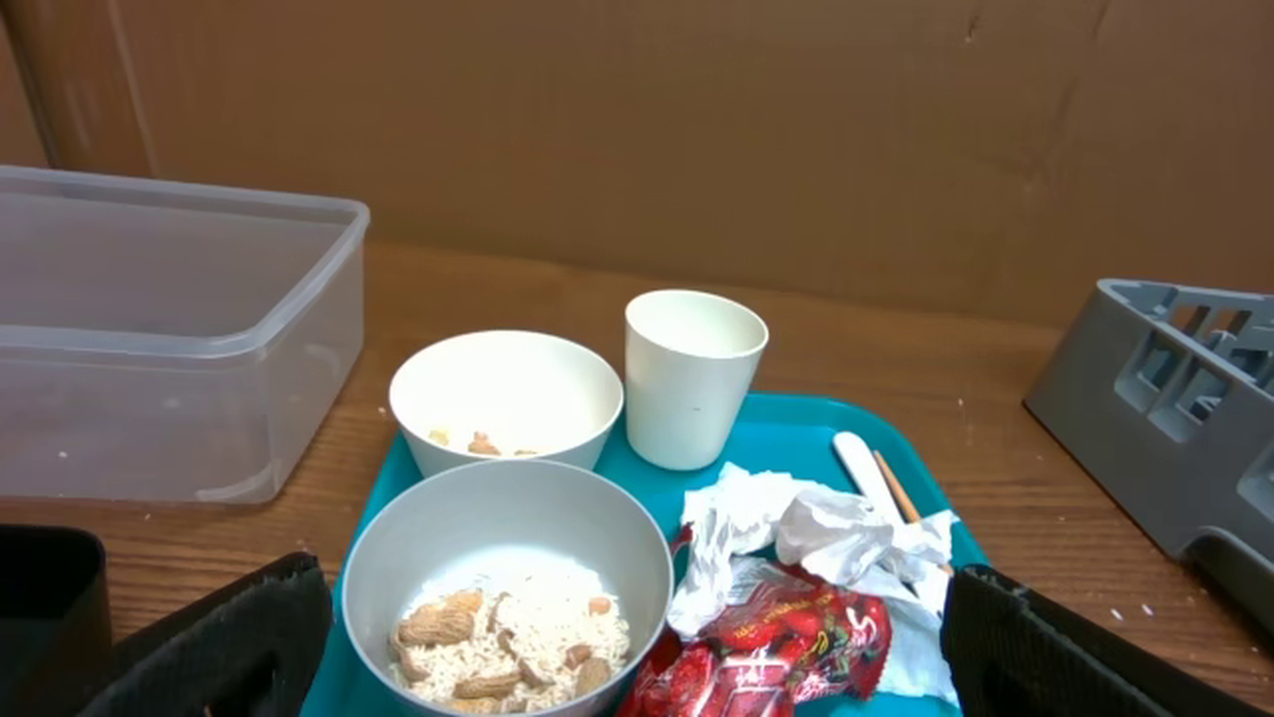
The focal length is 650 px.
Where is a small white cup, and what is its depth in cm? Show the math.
Position in the image: (697, 335)
Endpoints: (696, 291), (696, 469)
Size in pixels = 469 − 291 = 178 px
Physical size ≈ 10.1 cm
Depth = focal length × physical size ÷ size in pixels = 650 × 10.1 ÷ 178 = 36.9 cm
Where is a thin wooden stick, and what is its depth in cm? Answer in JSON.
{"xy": [890, 478], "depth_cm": 38.1}
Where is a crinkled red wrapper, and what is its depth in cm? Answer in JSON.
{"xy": [793, 646], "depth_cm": 21.3}
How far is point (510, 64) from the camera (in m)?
0.527
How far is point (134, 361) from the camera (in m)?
0.248
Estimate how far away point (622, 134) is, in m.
0.554
